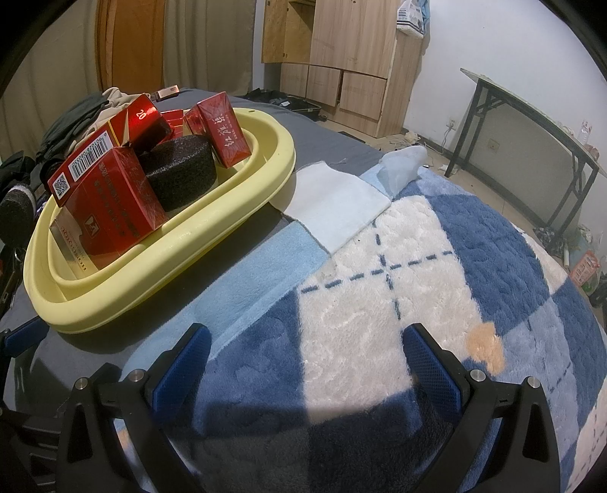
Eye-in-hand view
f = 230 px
How much distance separates the camera from the spot at (191, 188)? -> Around 6.2 inches
Depth to the spot at (211, 366), please. -> Around 4.2 inches
From where this photo was taken, how far away is the spot at (158, 191)? -> Around 5.6 inches
For this image, is the spot at (367, 68) less than 83 inches away from the camera? Return a boolean. -> True
Which sits further from the lens, the spot at (294, 237) or the spot at (138, 362)? -> The spot at (294, 237)
Between the spot at (191, 188) and the spot at (367, 68), what's the distance? -> Around 71.8 inches
What's the camera depth reading for the spot at (216, 276)? -> Around 5.6 inches
